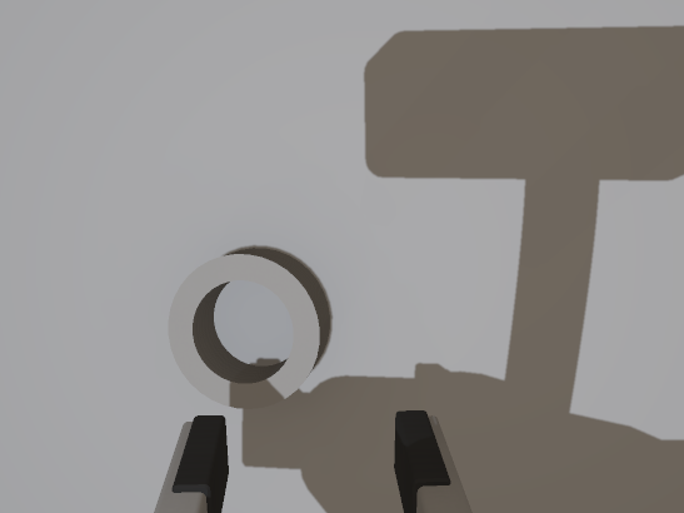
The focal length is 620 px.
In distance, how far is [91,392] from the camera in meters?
0.219

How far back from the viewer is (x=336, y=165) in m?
0.197

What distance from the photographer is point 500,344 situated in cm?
19.6

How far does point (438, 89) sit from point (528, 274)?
63 mm

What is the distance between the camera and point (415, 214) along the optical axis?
0.640 ft

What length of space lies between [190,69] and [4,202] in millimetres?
83

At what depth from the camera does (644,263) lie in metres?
0.187

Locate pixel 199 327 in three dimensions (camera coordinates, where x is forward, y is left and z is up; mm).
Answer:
(196, 45, -22)

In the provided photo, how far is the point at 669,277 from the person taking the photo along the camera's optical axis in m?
0.187

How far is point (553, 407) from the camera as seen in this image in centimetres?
19.6

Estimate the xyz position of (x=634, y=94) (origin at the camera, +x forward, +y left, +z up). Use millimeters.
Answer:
(182, -85, 47)

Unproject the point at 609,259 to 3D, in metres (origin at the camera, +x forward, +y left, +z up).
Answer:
(0.188, -0.080, -0.001)

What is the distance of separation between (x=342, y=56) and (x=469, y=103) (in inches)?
1.66

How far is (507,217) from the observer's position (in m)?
0.191

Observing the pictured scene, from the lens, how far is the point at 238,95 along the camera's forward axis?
199 mm
